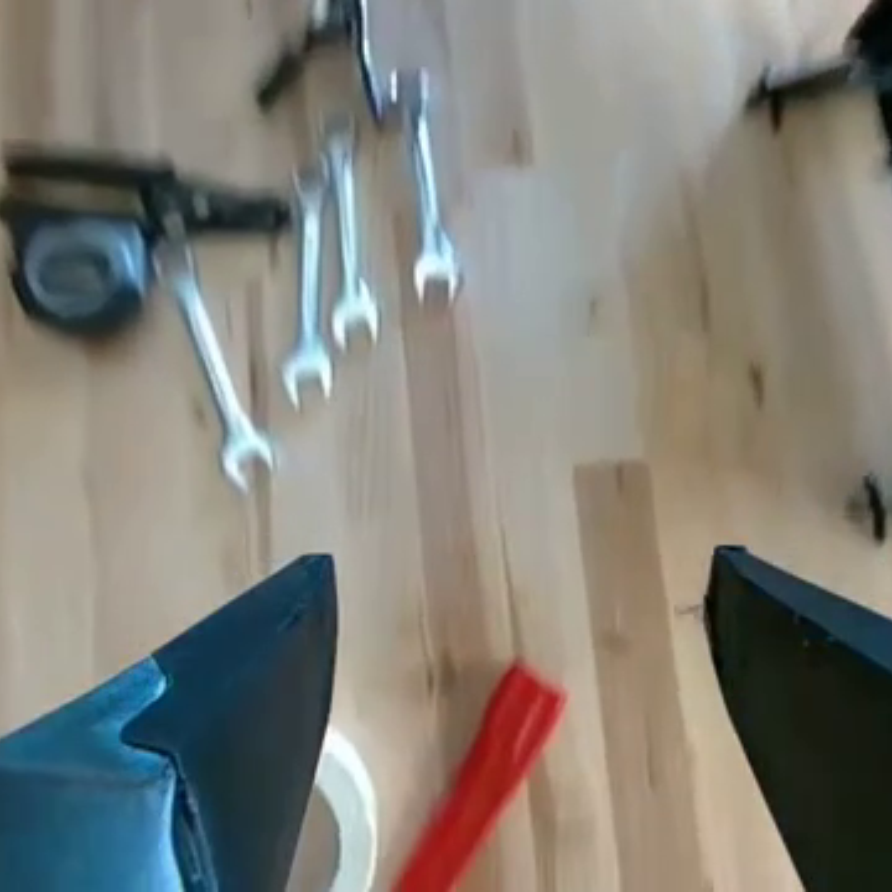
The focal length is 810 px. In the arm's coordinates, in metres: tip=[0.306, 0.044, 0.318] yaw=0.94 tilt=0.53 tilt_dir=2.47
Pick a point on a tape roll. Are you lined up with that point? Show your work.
Tape roll: at (345, 784)
Spot straight below the gripper: (455, 588)
Offset right in the picture ≈ -0.053 m
Offset up in the picture ≈ -0.093 m
Picture right, in the arm's axes = (cos(yaw), sin(yaw)) = (cos(0.94), sin(0.94)) = (0.590, 0.808)
Picture up, in the arm's axes = (-sin(yaw), cos(yaw)) = (-0.808, 0.590)
Move = offset right × picture right + offset up × picture up = -0.053 × (0.590, 0.808) + (-0.093) × (-0.808, 0.590) = (0.044, -0.098) m
Goal = tip + move = (0.306, 0.044) + (0.044, -0.098) = (0.350, -0.054) m
Distance to move = √(0.044² + (-0.098)²) = 0.107 m
Lined up (within 0.02 m)? 0.107 ≥ 0.02, so no
